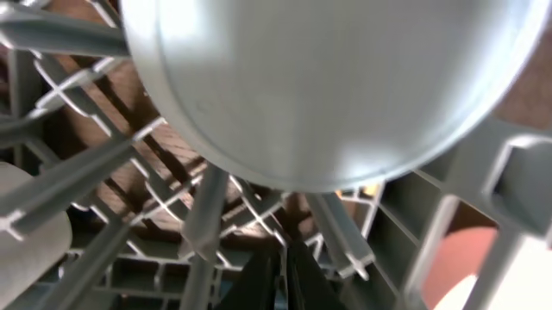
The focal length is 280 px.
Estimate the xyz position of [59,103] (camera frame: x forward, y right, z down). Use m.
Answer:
(0.142, -0.112, -0.027)

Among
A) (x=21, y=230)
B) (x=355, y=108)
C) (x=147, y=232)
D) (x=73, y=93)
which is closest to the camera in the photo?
(x=355, y=108)

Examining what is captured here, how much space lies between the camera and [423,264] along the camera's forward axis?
0.134 m

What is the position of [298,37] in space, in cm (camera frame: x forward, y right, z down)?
(5.4, 0.4, -2.3)

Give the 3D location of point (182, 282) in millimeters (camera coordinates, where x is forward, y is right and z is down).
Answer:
(182, -63, 83)

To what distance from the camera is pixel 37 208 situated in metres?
0.086

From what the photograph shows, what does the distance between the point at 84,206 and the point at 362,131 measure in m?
0.158

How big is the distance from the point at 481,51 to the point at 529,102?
0.519ft

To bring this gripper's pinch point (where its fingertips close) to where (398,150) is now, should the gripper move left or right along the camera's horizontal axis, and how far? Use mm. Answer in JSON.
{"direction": "right", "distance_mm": 28}

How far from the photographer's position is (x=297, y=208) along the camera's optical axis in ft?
0.582

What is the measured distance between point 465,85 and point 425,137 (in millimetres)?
18

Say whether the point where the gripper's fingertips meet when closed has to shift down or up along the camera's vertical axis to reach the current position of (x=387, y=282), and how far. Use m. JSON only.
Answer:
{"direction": "down", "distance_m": 0.038}

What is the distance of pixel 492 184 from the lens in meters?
0.105

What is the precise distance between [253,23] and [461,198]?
4.45 inches

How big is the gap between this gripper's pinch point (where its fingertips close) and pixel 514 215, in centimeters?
8.4

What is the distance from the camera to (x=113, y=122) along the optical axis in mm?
156

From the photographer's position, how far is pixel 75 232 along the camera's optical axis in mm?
170

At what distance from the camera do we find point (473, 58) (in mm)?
64

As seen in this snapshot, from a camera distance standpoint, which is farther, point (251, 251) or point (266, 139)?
point (251, 251)

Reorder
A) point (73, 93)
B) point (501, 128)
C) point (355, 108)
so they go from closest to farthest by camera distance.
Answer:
1. point (355, 108)
2. point (501, 128)
3. point (73, 93)

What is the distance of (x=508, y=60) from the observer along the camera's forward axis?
63 mm

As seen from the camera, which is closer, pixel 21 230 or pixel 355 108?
pixel 355 108

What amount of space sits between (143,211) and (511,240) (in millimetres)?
172

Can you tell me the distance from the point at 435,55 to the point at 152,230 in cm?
17.5

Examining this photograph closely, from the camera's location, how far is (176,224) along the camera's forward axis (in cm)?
17.5

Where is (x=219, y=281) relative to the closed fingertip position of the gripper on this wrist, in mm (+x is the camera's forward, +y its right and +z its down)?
(86, -37, 48)

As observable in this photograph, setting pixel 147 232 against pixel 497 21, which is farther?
pixel 147 232
